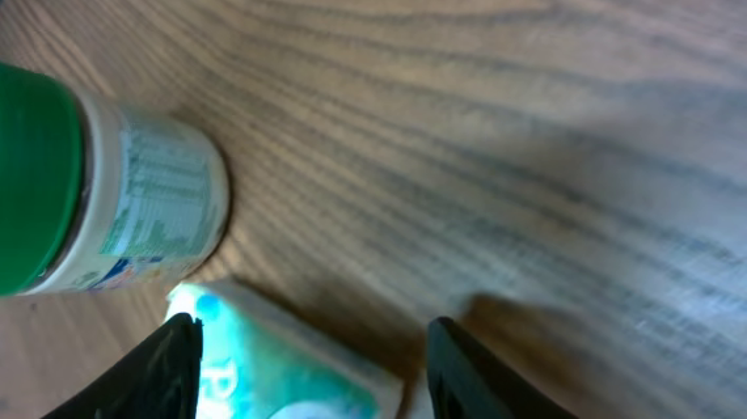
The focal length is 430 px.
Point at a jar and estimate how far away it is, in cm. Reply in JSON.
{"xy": [70, 183], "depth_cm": 10.8}
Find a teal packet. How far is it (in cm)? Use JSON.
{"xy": [279, 373], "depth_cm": 11.0}
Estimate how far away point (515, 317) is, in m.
0.112
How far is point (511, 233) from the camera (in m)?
0.116
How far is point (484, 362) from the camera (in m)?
0.070
